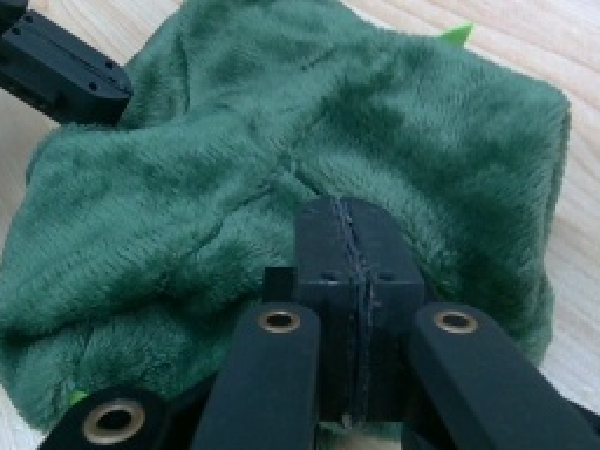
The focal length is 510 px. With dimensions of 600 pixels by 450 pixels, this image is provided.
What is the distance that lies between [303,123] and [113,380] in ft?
0.243

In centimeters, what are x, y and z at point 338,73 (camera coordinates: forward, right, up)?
(13.3, 1.0, 4.0)

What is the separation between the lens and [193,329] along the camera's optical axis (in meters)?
0.105

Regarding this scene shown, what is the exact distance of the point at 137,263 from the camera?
11.7 cm

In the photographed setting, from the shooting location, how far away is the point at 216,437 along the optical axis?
52 mm

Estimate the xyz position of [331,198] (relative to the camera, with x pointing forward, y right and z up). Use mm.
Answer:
(109, 7, 6)

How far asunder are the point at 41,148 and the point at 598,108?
0.186m

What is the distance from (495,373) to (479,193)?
62 millimetres

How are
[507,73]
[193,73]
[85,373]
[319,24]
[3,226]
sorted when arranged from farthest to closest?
1. [3,226]
2. [193,73]
3. [319,24]
4. [507,73]
5. [85,373]

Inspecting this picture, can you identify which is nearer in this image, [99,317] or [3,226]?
[99,317]

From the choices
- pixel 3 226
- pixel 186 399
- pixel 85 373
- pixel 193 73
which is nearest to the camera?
pixel 186 399

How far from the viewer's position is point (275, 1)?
6.53 inches

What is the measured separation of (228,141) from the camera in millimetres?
130

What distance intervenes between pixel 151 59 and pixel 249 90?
0.059 meters

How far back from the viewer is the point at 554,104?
0.123m

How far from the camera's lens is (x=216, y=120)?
0.449 ft

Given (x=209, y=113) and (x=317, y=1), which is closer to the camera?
(x=209, y=113)

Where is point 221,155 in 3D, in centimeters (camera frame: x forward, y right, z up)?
(12.8, -2.0, 1.8)

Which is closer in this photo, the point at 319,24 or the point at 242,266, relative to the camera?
the point at 242,266

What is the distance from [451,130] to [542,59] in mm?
103

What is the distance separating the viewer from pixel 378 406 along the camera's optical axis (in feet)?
0.272

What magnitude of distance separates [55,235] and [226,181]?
0.153 feet

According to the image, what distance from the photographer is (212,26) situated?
17.5 centimetres
